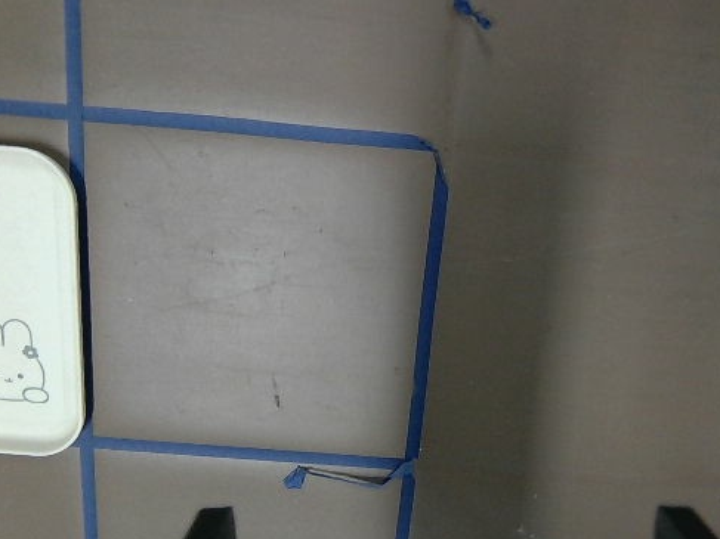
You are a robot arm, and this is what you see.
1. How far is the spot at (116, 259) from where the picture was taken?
It's 0.477 metres away.
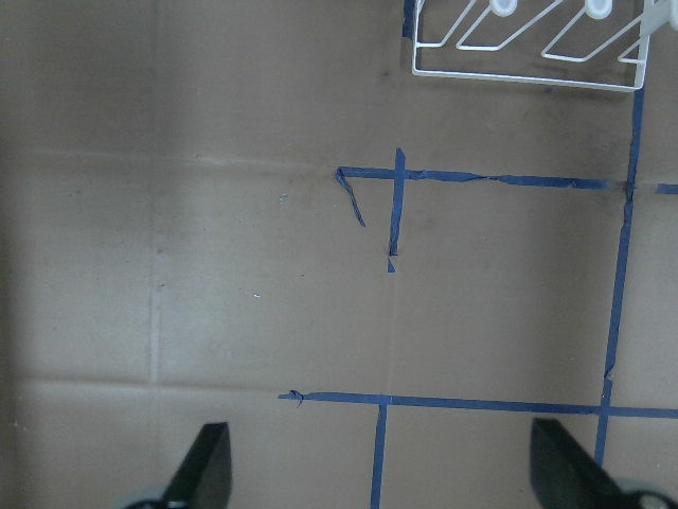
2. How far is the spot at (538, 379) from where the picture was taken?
It's 0.528 metres away.
